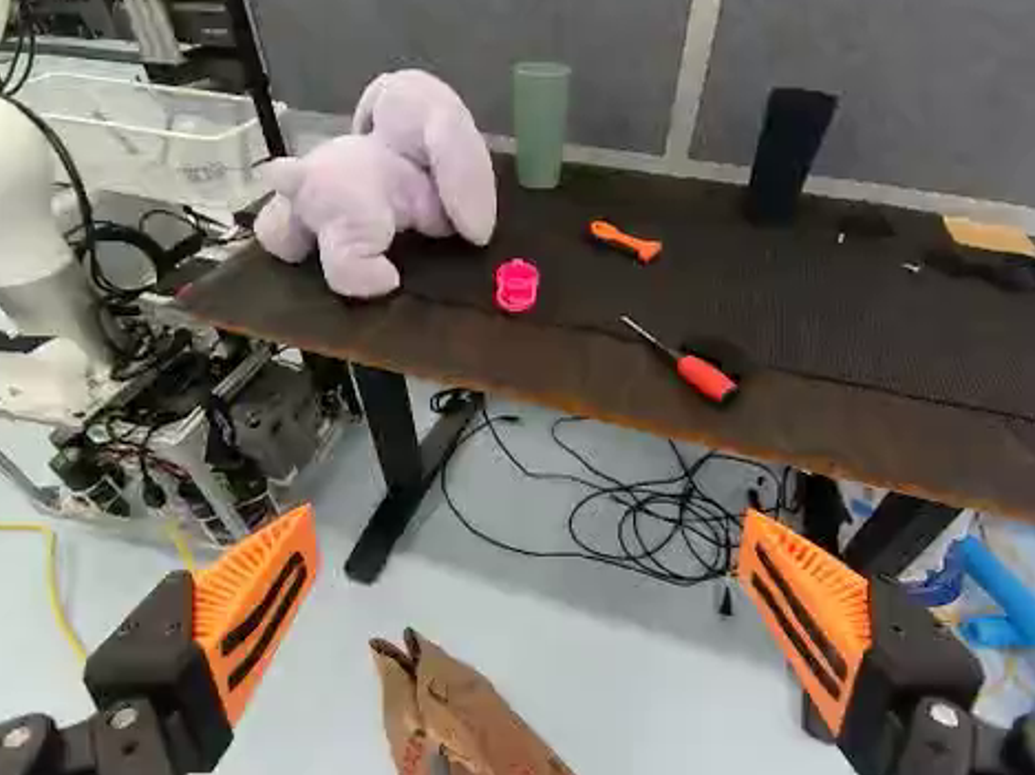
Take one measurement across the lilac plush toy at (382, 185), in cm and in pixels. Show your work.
Real size ≈ 29.2 cm
Edge pixels: (264, 246), (480, 136)
Size in pixels = √((480 − 264)² + (246 − 136)²) = 242 px
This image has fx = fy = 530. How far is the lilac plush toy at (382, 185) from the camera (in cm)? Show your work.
Depth = focal length × real size ÷ size in pixels = 530 × 29.2 ÷ 242 = 64.0 cm
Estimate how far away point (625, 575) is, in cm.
107.1
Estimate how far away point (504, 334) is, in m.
0.581
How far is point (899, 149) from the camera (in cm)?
81.0
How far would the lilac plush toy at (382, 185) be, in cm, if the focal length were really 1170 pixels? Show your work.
Depth = focal length × real size ÷ size in pixels = 1170 × 29.2 ÷ 242 = 141.2 cm
